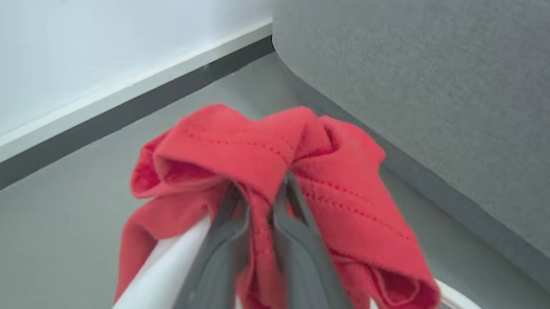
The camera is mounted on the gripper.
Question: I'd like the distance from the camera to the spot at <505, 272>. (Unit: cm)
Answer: Around 38.0 cm

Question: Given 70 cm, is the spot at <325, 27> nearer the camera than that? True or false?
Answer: True

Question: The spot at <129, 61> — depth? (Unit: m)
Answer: Around 0.403 m

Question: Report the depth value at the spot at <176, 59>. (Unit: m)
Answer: Around 0.448 m

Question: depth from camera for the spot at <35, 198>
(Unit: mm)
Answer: Around 357 mm

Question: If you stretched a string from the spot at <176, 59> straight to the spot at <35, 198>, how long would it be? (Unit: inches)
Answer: Around 10.1 in

